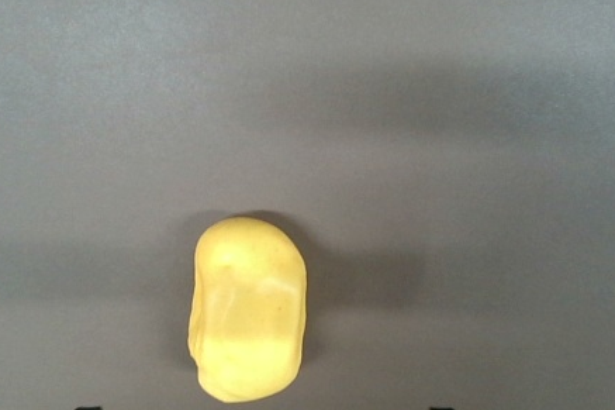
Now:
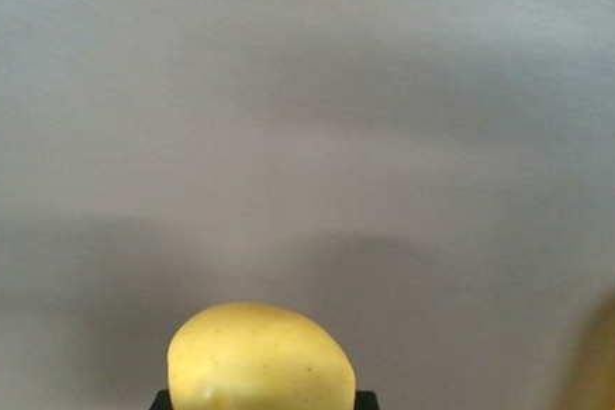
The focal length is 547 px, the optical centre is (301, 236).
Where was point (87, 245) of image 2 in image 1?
[442, 308]
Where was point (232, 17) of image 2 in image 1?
[569, 131]
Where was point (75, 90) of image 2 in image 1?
[447, 193]
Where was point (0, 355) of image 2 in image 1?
[362, 398]
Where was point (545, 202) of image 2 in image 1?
out of view
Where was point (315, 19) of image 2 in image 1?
out of view
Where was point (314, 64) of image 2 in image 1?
out of view
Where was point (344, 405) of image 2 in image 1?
moved
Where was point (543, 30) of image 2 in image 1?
out of view
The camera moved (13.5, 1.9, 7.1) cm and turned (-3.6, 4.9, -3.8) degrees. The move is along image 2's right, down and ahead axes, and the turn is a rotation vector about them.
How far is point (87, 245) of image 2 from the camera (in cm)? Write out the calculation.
Match in image 1: (442, 308)
Lens distortion: small
Corrected for the turn = (442, 308) rotated by (3.6, -4.9, 3.8) degrees = (389, 280)
Shift in x = 389 - 87 = 302 px
Pixels from centre = 389 - 301 = 88 px
Depth = (focal length × move right - pixels from centre × move ahead) / shift = (547 × 13.5 - 88 × 7.1) / 302 = (7384.5 - 624.8) / 302 = 6759.7 / 302 = 22.4 cm
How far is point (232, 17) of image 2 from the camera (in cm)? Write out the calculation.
Match in image 1: (569, 131)
Lens distortion: small
Corrected for the turn = (569, 131) rotated by (3.6, -4.9, 3.8) degrees = (523, 116)
Shift in x = 523 - 232 = 291 px
Pixels from centre = 523 - 301 = 222 px
Depth = (focal length × move right - pixels from centre × move ahead) / shift = (547 × 13.5 - 222 × 7.1) / 291 = (7384.5 - 1576.2) / 291 = 5808.3 / 291 = 20.0 cm
